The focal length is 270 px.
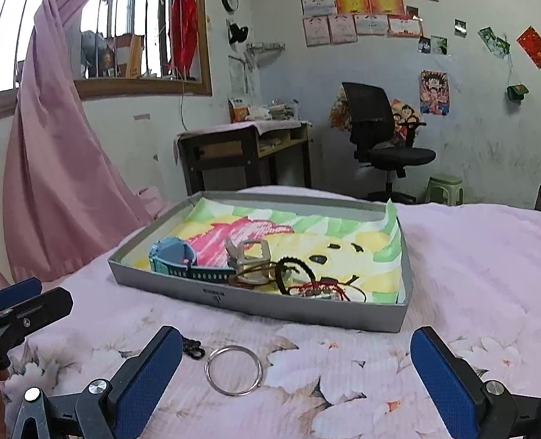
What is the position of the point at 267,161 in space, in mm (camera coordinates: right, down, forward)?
(-32, -488, 2266)

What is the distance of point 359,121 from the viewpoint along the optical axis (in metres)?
1.626

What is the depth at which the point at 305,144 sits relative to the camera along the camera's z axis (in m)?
2.105

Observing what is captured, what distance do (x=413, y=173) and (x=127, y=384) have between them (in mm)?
2293

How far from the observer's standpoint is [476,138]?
65.52 inches

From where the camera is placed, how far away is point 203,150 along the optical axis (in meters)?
1.211

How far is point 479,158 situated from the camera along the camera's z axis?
170.6cm

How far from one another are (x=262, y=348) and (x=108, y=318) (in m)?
0.167

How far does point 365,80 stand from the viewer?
6.084 feet

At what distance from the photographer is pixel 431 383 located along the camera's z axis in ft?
0.233

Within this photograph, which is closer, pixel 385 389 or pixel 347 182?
pixel 385 389

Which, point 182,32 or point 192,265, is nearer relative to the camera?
point 192,265

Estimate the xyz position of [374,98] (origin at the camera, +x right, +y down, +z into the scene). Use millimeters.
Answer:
(735, -910, 1746)

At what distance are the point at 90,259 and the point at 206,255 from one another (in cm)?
47.1

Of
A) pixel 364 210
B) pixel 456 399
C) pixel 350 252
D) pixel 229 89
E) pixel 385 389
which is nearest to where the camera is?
pixel 456 399

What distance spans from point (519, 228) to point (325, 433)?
52.3 centimetres

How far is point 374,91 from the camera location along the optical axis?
176.2cm

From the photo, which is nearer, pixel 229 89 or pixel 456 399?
pixel 456 399

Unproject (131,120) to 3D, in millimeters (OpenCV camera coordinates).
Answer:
(-550, -403, 924)

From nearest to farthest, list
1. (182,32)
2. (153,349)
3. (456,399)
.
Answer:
(456,399) → (153,349) → (182,32)

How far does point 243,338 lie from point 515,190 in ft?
8.509

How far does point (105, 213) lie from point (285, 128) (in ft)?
3.509

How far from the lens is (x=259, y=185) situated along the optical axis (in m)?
1.188
